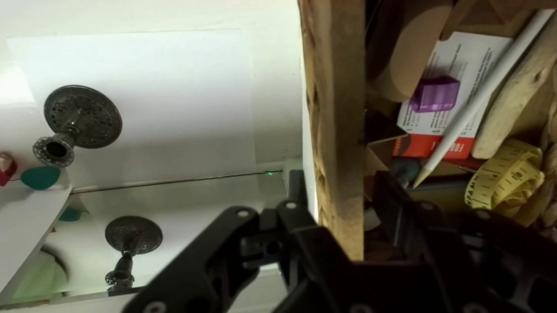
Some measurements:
Looking through the camera, the purple block @ (437, 94) is about 19.8 cm away.
Of the surface at (132, 167) and the yellow tape measure @ (500, 183), the shallower in depth is the yellow tape measure @ (500, 183).
From the camera's viewpoint, the closer of the surface at (103, 246) and the white pencil-like stick @ (487, 91) is the white pencil-like stick @ (487, 91).
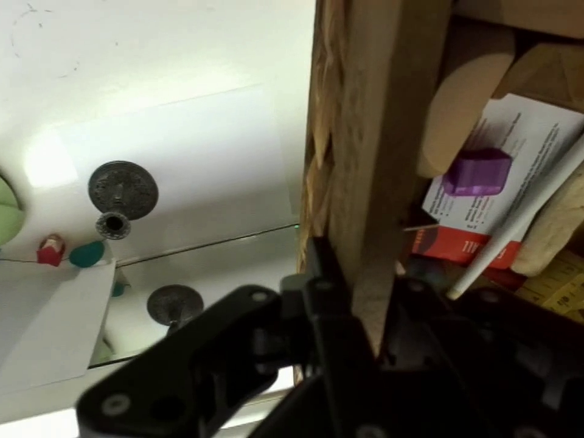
Looking through the camera, the surface at (56, 102) is about 52.8 cm away.
Of the yellow tape @ (566, 286) and the surface at (372, 356), the shallower in depth is the surface at (372, 356).
From the camera's viewpoint, the closer of the surface at (180, 53) and the white stick @ (547, 189) is the white stick @ (547, 189).
